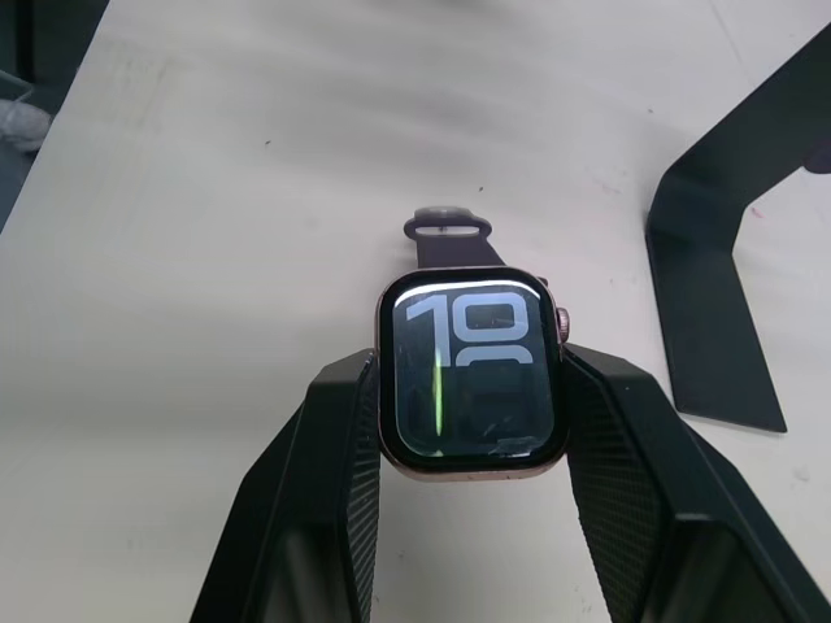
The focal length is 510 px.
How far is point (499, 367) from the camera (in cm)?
9.4
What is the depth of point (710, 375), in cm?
21.6
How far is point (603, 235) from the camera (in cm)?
24.3
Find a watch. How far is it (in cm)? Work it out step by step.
Position in the image: (471, 330)
Edges: (377, 343), (564, 343)
Apparent size = 564 - 377 = 187 px
Actual size: about 3.5 cm
Distance from the camera = focal length * actual size / apparent size = 510 * 3.5 / 187 = 9.5 cm
